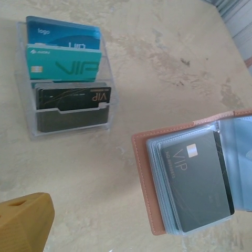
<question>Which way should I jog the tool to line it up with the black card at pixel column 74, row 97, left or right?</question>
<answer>left</answer>
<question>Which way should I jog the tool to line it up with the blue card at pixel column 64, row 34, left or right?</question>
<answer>left</answer>
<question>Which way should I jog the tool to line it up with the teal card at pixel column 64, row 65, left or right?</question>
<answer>left</answer>
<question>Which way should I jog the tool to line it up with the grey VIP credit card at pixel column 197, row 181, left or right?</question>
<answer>right</answer>
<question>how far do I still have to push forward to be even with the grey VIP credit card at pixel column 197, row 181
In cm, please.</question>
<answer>about 7.3 cm</answer>
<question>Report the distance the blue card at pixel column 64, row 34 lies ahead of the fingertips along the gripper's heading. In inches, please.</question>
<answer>about 7.7 in</answer>
